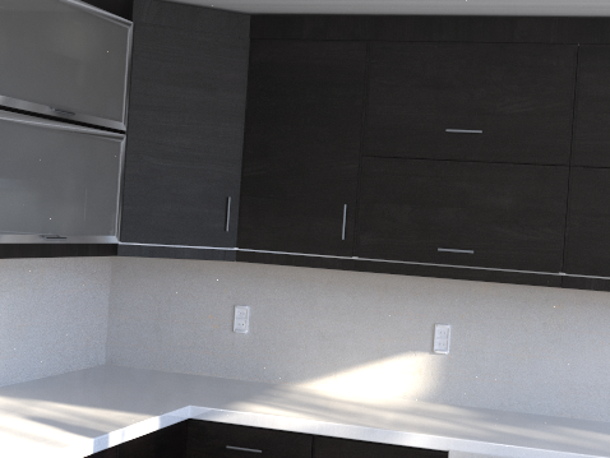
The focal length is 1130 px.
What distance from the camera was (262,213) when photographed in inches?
162

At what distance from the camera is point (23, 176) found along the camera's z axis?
333 cm

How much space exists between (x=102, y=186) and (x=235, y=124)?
588 millimetres

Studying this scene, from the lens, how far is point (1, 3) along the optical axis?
316 cm

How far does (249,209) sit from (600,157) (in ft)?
4.11

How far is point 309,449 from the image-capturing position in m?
3.70

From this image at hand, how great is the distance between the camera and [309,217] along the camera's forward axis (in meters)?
4.07

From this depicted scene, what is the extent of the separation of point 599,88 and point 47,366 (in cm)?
223

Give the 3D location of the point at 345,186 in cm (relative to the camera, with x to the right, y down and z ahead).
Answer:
(14, -15, 403)

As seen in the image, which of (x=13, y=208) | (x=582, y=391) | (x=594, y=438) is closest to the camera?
(x=13, y=208)

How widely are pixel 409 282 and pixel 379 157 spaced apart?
0.56 meters

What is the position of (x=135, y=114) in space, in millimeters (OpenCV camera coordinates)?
(-591, -401, 3952)

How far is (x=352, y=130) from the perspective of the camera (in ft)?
13.2

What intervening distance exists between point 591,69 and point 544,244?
603mm

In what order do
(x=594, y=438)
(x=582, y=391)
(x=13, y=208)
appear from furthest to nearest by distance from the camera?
(x=582, y=391) > (x=594, y=438) > (x=13, y=208)

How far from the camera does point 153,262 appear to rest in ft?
15.1

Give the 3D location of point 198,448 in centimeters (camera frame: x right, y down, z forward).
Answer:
(-36, 74, 382)

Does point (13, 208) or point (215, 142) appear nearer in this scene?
point (13, 208)

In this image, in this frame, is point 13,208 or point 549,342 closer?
point 13,208

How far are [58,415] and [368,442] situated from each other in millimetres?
989

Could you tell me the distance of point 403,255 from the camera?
396 cm

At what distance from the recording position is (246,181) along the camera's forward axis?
4139mm

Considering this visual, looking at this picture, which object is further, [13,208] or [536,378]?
[536,378]
